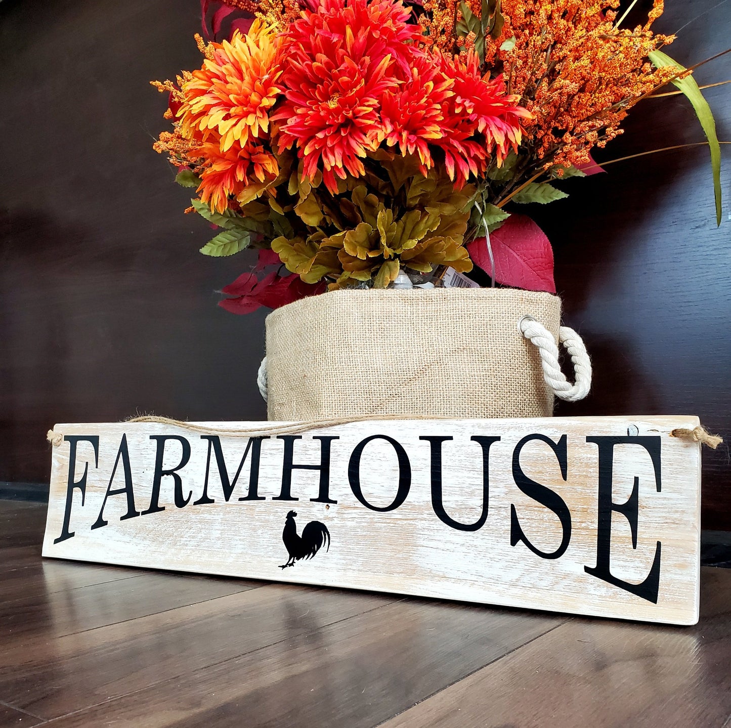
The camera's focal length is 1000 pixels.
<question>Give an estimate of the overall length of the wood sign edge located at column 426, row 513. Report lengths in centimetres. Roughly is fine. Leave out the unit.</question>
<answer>57</answer>
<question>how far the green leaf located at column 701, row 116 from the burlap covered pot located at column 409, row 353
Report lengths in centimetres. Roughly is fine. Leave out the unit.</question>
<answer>36</answer>
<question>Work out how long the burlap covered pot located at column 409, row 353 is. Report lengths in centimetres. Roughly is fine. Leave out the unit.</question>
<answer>28</answer>
